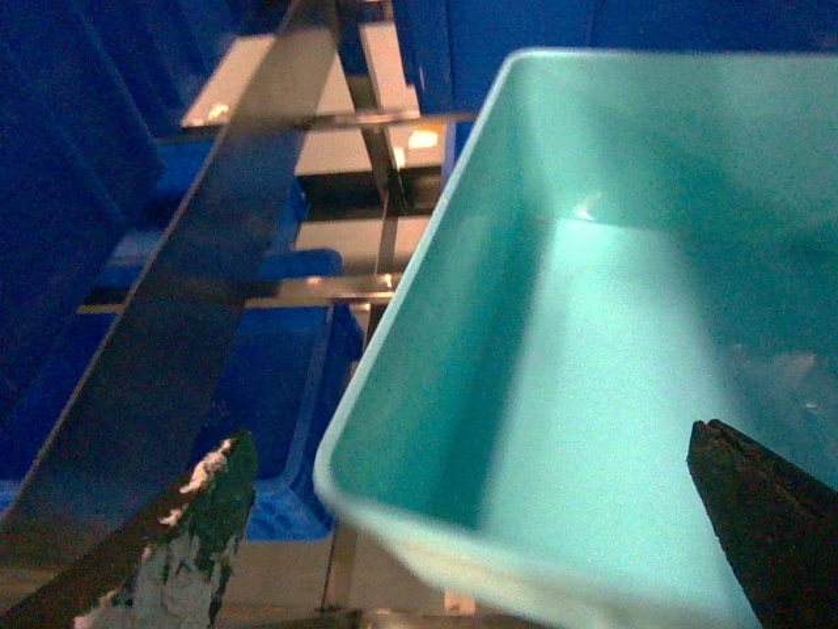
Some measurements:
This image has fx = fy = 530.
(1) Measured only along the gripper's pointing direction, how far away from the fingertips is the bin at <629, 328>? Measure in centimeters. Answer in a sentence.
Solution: Along where the gripper points, the separation between its tips and the bin at <629, 328> is 18.4 cm.
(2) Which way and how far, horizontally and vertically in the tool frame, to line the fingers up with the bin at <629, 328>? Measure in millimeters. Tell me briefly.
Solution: Go 108 mm to the right and 85 mm down.
